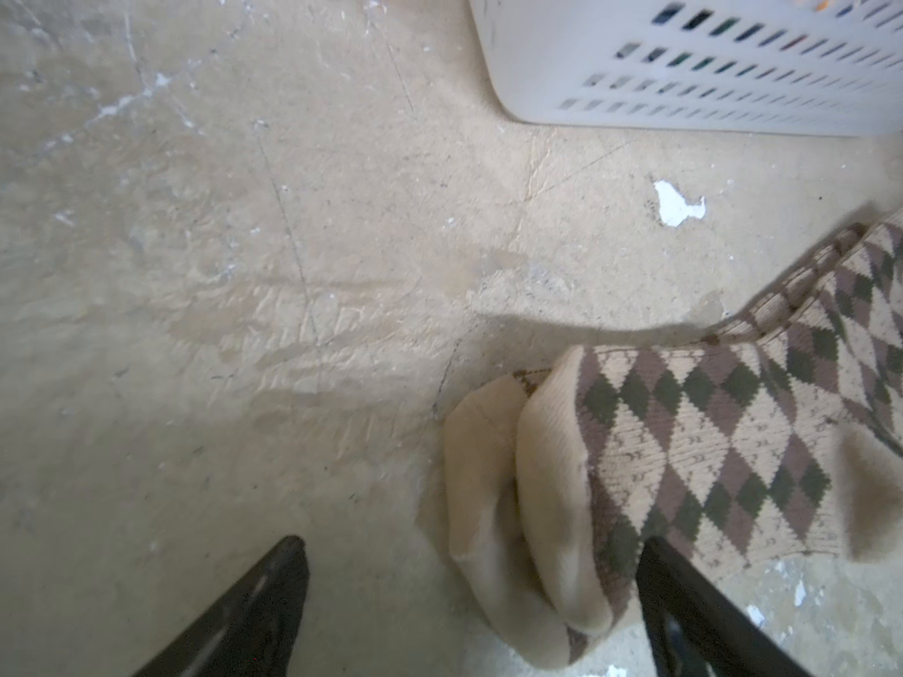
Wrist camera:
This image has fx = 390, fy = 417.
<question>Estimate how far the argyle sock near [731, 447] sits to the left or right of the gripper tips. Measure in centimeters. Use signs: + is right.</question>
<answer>9.2</answer>
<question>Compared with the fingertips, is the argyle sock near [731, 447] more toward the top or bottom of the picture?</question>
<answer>top</answer>
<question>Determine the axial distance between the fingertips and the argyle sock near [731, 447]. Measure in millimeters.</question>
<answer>47</answer>
